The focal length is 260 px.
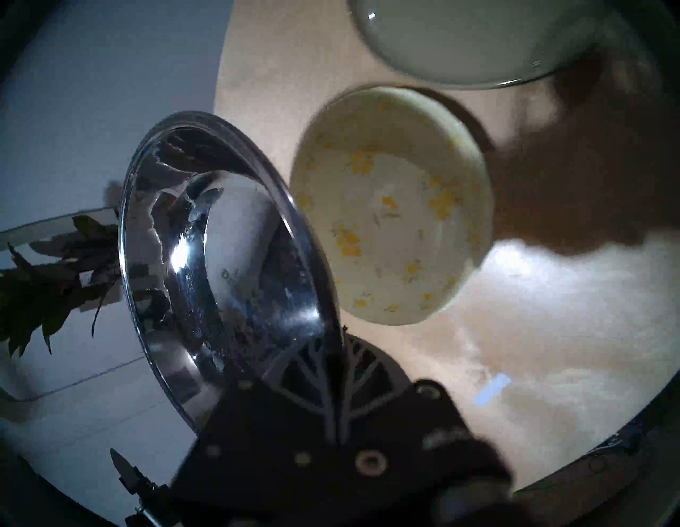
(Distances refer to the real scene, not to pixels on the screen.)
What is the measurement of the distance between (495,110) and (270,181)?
0.16m

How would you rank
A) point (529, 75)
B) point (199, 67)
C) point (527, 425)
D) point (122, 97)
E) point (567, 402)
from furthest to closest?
point (199, 67)
point (122, 97)
point (527, 425)
point (567, 402)
point (529, 75)

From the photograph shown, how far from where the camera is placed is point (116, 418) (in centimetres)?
164.4

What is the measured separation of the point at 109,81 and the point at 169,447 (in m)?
2.41

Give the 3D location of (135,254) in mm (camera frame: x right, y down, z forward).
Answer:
(-165, -8, 194)

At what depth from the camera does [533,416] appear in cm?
18.1

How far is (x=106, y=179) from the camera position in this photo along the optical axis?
1.13m

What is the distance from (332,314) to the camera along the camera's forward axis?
0.09m

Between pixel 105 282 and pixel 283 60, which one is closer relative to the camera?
pixel 283 60

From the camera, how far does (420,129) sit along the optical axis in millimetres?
169

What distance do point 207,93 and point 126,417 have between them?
2.43 meters

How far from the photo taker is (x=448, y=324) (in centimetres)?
21.5

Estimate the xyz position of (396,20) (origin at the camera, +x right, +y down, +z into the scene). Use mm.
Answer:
(47, -192, 172)

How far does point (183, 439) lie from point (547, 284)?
8.331 ft

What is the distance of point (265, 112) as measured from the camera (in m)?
0.30

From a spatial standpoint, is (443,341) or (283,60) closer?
(443,341)

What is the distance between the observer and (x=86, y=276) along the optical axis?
1.00 m

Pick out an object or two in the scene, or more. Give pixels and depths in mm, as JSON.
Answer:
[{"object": "plain plate", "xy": [479, 40], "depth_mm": 140}]
